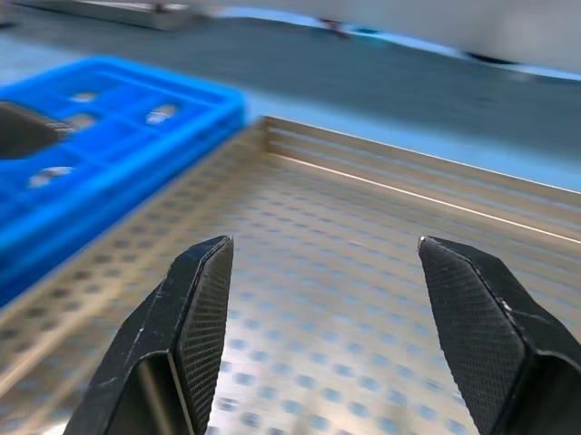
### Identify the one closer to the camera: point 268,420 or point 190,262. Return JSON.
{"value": "point 190,262"}

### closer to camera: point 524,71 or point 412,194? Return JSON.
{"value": "point 412,194"}

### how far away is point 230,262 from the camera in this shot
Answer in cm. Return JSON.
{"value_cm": 9.7}

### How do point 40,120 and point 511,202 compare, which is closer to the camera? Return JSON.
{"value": "point 40,120"}

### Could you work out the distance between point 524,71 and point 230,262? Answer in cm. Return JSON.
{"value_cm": 55.0}

